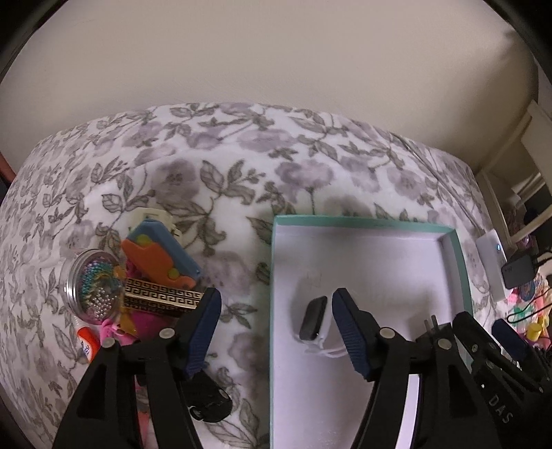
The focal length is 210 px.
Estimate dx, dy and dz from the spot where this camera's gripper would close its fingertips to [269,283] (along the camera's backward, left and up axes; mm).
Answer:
(-60, 5, -7)

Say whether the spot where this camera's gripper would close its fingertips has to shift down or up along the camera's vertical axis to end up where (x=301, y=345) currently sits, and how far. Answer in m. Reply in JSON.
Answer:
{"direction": "down", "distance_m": 0.058}

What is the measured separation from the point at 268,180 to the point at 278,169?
2.2 centimetres

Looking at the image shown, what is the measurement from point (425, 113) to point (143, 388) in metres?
0.577

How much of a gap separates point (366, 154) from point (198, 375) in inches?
13.11

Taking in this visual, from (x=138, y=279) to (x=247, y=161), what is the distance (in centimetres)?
18.1

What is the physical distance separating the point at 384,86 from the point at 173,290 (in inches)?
16.36

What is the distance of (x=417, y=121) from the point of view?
0.297m

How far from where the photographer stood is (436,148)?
1.089 ft

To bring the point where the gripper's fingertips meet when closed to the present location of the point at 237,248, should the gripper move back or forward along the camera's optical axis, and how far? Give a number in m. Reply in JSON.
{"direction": "forward", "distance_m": 0.072}

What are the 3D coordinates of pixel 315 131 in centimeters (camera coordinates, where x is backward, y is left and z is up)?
(-28.6, -6.1, 16.0)

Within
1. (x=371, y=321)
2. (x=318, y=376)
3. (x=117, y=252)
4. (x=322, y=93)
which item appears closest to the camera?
(x=371, y=321)

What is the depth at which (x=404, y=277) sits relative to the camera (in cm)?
19.7

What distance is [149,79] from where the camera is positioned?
0.266m

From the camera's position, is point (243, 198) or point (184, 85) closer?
point (243, 198)

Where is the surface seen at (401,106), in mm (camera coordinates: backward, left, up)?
(-281, -230, 239)

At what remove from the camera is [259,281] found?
0.190m

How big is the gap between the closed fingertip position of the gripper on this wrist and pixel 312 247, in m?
0.086

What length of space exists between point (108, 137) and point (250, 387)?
0.448m

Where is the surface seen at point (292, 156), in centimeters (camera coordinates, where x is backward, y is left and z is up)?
(-25.8, -2.2, 10.3)

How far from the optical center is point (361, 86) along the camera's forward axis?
268mm

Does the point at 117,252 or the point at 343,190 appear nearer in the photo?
the point at 117,252

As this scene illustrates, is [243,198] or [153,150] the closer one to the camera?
[243,198]

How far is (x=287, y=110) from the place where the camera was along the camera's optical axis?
307 millimetres

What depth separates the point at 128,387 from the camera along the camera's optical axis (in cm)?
4.6

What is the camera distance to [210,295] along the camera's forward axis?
10.1cm

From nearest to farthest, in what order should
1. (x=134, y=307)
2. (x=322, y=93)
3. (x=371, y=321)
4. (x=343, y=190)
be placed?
(x=371, y=321) < (x=134, y=307) < (x=343, y=190) < (x=322, y=93)
